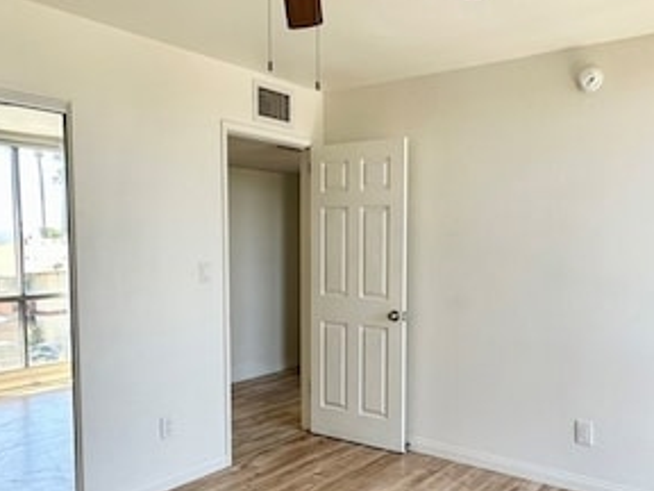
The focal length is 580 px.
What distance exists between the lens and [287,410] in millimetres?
4873

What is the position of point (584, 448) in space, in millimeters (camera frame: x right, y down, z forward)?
(1452, 1141, 3064)

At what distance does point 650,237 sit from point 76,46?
3.00 metres

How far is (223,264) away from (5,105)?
138cm

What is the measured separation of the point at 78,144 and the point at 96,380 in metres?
1.18

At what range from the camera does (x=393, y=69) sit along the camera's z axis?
3.65 m

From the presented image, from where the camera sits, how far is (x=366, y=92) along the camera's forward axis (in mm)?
4031

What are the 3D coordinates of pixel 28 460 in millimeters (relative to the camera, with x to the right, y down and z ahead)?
(-1556, 1148, 3207)

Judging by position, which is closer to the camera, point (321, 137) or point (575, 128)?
point (575, 128)

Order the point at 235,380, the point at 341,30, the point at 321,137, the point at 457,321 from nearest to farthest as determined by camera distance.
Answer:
1. the point at 341,30
2. the point at 457,321
3. the point at 321,137
4. the point at 235,380

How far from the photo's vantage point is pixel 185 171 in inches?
136

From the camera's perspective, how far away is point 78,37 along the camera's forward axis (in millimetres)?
3027

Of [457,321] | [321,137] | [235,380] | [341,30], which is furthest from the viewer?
[235,380]

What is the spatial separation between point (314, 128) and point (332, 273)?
41.0 inches

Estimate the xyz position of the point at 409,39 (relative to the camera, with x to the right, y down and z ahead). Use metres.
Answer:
(0.45, -1.07, 3.10)

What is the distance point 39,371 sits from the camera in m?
3.17

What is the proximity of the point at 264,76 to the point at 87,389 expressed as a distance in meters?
2.14

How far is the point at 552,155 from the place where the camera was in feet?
10.4

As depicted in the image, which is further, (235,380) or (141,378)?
(235,380)

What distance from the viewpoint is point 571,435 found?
10.2 feet

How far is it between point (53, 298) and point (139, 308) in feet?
1.34

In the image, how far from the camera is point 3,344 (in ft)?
10.5
